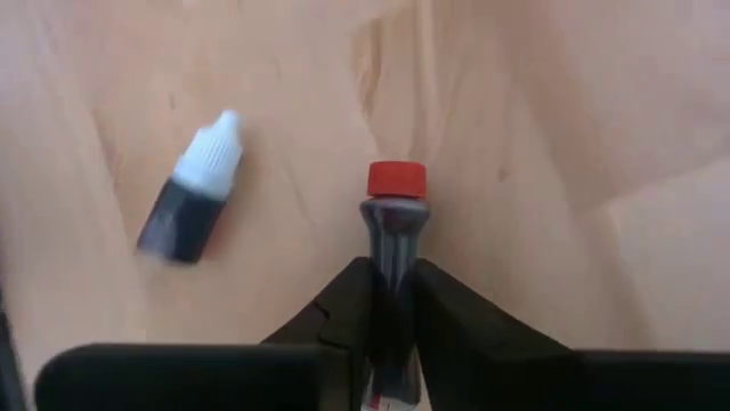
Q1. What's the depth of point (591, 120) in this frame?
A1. about 103 millimetres

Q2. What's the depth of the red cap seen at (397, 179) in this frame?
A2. about 93 millimetres

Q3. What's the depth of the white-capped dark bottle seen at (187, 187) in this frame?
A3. about 105 millimetres

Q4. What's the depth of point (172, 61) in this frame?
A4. about 123 millimetres

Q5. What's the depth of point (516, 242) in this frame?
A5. about 105 millimetres

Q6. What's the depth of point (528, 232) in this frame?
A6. about 104 millimetres

